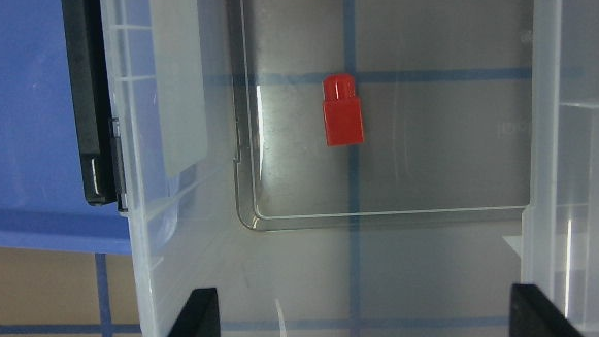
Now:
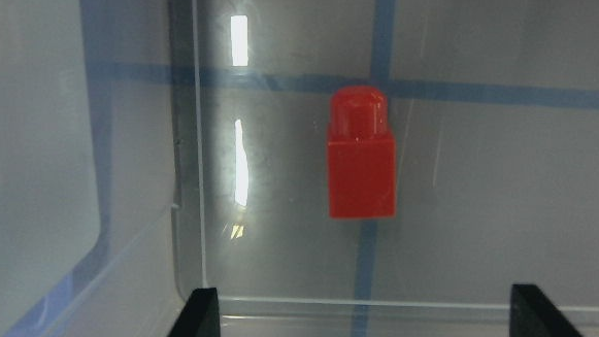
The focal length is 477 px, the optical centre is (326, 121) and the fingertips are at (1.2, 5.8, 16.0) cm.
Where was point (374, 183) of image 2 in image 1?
[351, 124]
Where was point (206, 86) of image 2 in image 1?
[252, 85]
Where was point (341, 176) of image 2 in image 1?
[332, 121]
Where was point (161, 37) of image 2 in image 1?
[227, 58]
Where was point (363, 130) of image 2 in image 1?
[341, 94]
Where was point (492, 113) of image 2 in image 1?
[417, 87]
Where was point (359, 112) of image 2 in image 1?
[338, 85]
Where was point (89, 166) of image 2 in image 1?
[203, 111]
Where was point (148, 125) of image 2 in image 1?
[223, 109]
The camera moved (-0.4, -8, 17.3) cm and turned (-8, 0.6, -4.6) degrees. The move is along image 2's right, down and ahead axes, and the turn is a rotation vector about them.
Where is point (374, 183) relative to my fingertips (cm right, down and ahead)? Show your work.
In image 1: (351, 124)
Lens distortion: small
Without the rotation = (351, 124) rotated by (8, -0.6, 4.6) degrees = (349, 59)
Shift in y = 59 - 183 = -124 px
Pixels from centre = 59 - 121 = -62 px
Depth = (focal length × move down - pixels from centre × move ahead) / shift = (477 × (-8) - (-62) × 17.3) / (-124) = (-3816 - (-1072.6)) / (-124) = -2743.4 / (-124) = 22.1 cm
Right of the camera = (x - centre x) × depth / focal length = (374 - 326) × 22.1 / 477 = 2.2 cm
Down from the camera = (y - centre y) × depth / focal length = (183 - 121) × 22.1 / 477 = 2.9 cm
From the fingertips = (right, down, depth) - fingertips = (2.2, 2.9, 22.1) - (1.2, 5.8, 16.0) = (1.0, -2.9, 6.1) cm
Between the fingers? no
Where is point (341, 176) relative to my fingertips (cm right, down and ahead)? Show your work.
In image 1: (332, 121)
Lens distortion: small
Without the rotation = (332, 121) rotated by (8, -0.6, 4.6) degrees = (330, 54)
Shift in y = 54 - 176 = -122 px
Pixels from centre = 54 - 121 = -67 px
Depth = (focal length × move down - pixels from centre × move ahead) / shift = (477 × (-8) - (-67) × 17.3) / (-122) = (-3816 - (-1159.1)) / (-122) = -2656.9 / (-122) = 21.8 cm
Right of the camera = (x - centre x) × depth / focal length = (341 - 326) × 21.8 / 477 = 0.7 cm
Down from the camera = (y - centre y) × depth / focal length = (176 - 121) × 21.8 / 477 = 2.5 cm
From the fingertips = (right, down, depth) - fingertips = (0.7, 2.5, 21.8) - (1.2, 5.8, 16.0) = (-0.5, -3.3, 5.8) cm
Between the fingers? no
